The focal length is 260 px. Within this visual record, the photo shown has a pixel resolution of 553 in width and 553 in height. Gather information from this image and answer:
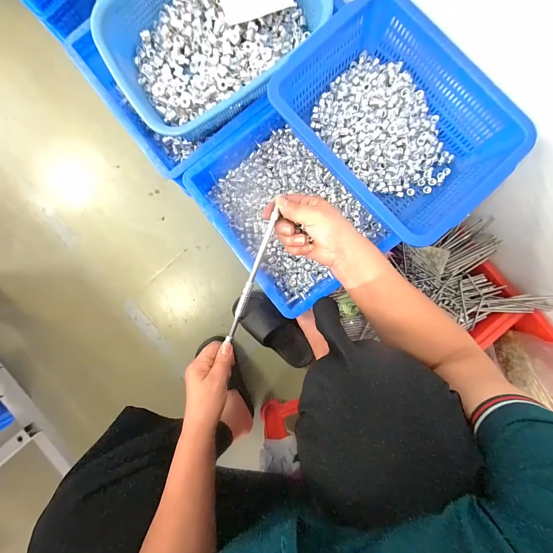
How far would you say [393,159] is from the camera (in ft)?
1.349

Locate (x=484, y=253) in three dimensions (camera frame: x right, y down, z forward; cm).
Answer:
(44.5, -5.0, 56.1)

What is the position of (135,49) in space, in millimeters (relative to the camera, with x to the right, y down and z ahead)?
(-251, -404, 467)

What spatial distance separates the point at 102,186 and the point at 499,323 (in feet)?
3.600

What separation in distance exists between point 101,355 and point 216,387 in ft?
2.037

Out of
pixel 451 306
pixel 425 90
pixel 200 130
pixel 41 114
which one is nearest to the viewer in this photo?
pixel 425 90

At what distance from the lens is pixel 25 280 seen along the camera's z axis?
30.44 inches

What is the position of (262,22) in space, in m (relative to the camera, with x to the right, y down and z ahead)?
(-0.023, -0.426, 0.440)

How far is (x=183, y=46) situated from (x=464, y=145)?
499mm

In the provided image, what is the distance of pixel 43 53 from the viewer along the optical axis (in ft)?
2.448

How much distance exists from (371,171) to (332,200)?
0.083 metres

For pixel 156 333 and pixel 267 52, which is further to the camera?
pixel 156 333

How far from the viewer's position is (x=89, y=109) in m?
0.759

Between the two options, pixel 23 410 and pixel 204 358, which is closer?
pixel 204 358

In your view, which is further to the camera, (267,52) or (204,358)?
(267,52)

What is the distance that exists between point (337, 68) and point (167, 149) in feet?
1.080

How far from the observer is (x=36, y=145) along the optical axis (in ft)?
2.575

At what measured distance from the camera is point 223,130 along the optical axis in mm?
436

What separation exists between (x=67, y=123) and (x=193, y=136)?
22.64 inches

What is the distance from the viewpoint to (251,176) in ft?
1.625

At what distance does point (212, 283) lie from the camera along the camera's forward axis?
0.757 meters

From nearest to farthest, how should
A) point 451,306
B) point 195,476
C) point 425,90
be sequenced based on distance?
1. point 195,476
2. point 425,90
3. point 451,306

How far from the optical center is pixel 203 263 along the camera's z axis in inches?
29.77
